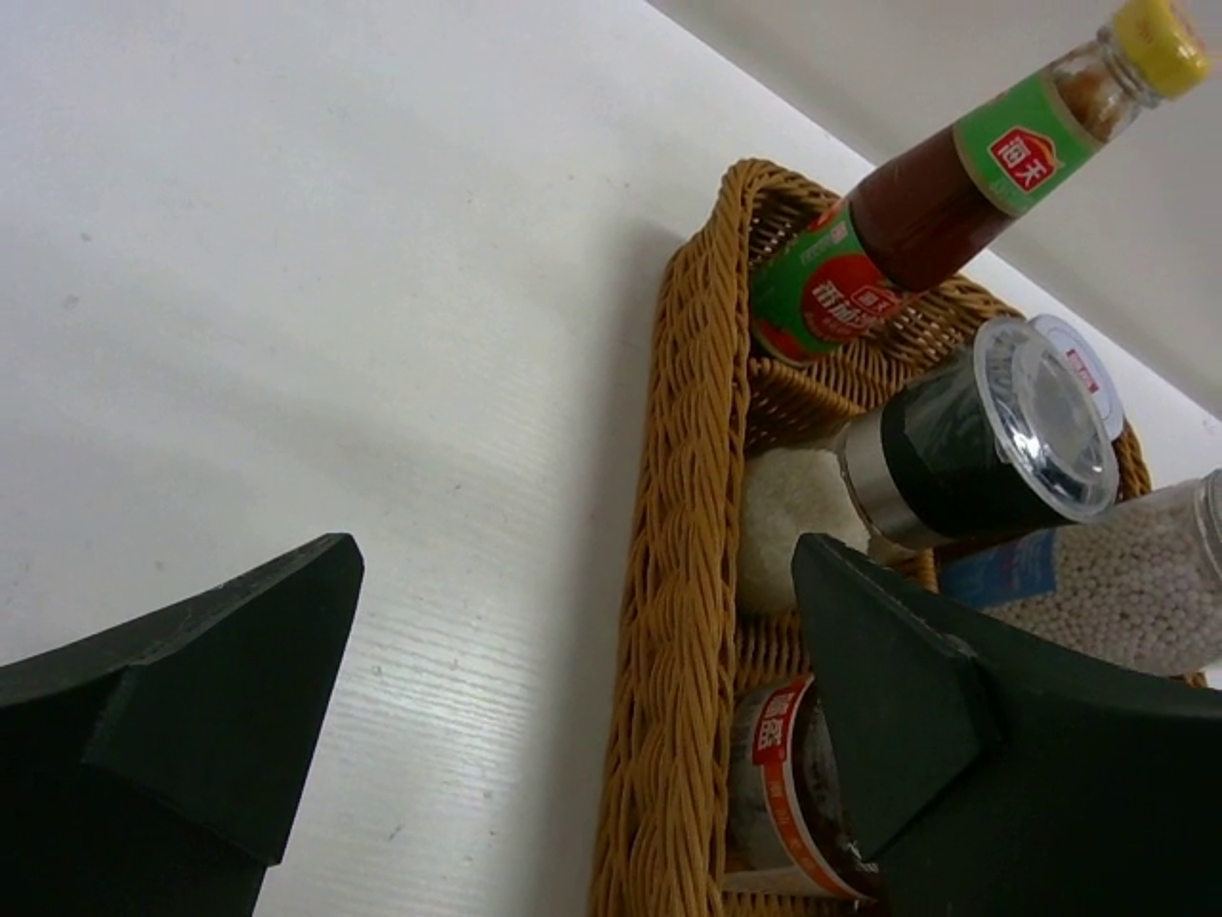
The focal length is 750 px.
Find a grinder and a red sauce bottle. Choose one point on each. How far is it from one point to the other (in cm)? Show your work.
Grinder: pixel (974, 449), depth ≈ 19.8 cm
Red sauce bottle: pixel (917, 201), depth ≈ 27.3 cm
Offset across the image ≈ 9.5 cm
Depth offset = 27.3 − 19.8 = 7.5 cm
Distance = √(offset across the image² + depth offset²) = √(9.5² + 7.5²) = 12.1 cm
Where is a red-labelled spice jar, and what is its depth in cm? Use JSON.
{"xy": [793, 784], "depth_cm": 19.6}
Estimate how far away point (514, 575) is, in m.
0.260
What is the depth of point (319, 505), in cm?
23.5
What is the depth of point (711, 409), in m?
0.256
